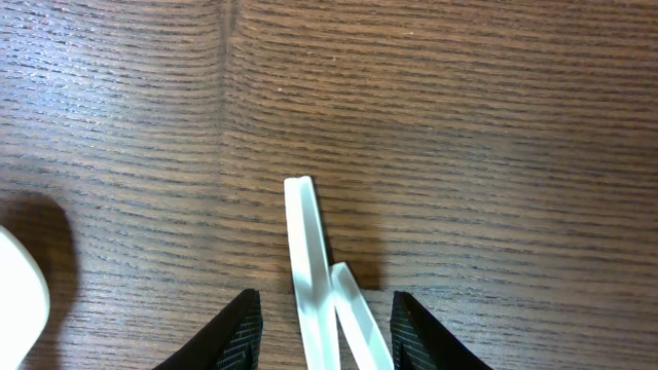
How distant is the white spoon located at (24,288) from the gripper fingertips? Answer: Estimated at 8.6 centimeters.
